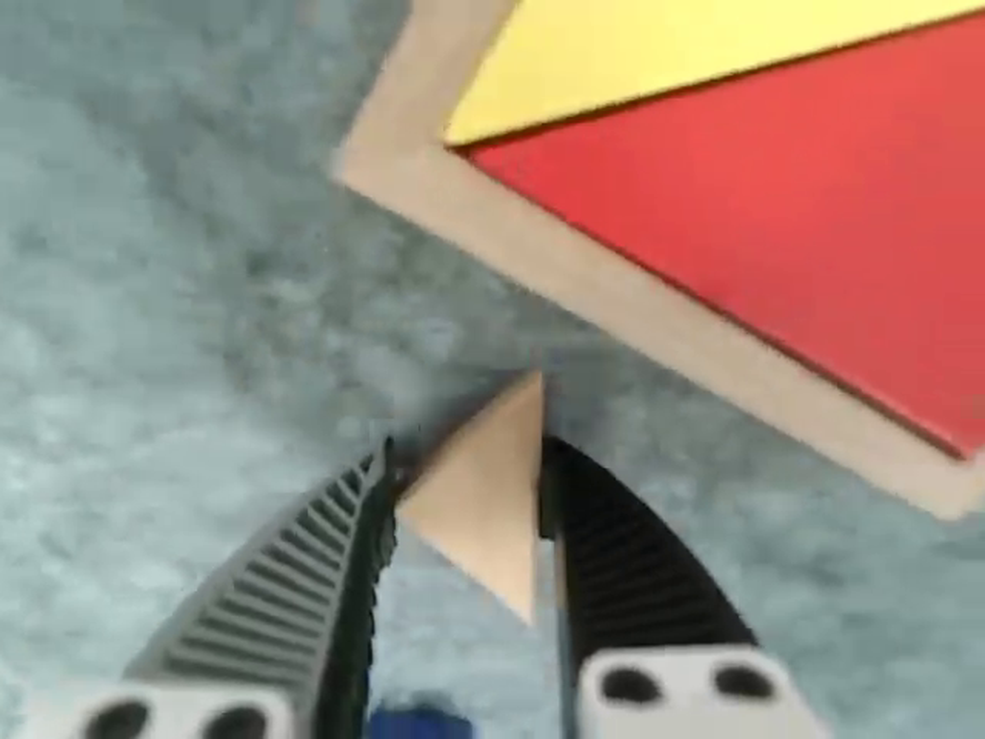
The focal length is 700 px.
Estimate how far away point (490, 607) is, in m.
0.133
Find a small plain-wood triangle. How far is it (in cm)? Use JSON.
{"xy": [485, 501], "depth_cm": 11.0}
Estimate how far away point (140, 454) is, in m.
0.111
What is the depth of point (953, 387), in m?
0.106
